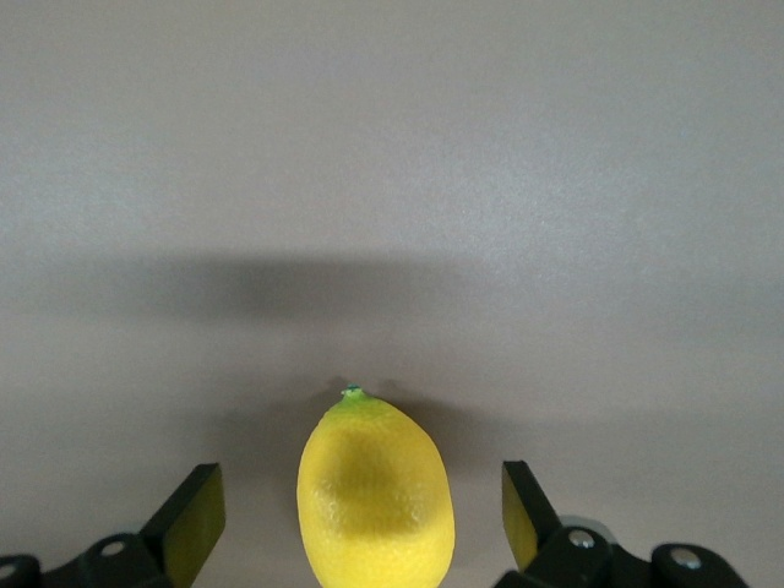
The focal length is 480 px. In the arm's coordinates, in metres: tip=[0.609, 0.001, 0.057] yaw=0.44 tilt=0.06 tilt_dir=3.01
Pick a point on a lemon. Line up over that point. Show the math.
Lemon: at (374, 501)
Going straight down, the gripper lands at: (367, 453)
Error right in the picture ~ 0.002 m
Error up in the picture ~ -0.014 m
Picture right, in the arm's axes = (cos(yaw), sin(yaw)) = (cos(0.44), sin(0.44)) = (0.905, 0.426)
Picture up, in the arm's axes = (-sin(yaw), cos(yaw)) = (-0.426, 0.905)
Move = error right * picture right + error up * picture up = 0.002 * (0.905, 0.426) + (-0.014) * (-0.426, 0.905) = (0.008, -0.012) m
Goal = tip + move = (0.609, 0.001) + (0.008, -0.012) = (0.617, -0.011) m
Distance to move = sqrt(0.008**2 + (-0.012)**2) = 0.014 m
Lined up before the move (within 0.02 m)? 0.014 < 0.02, so yes
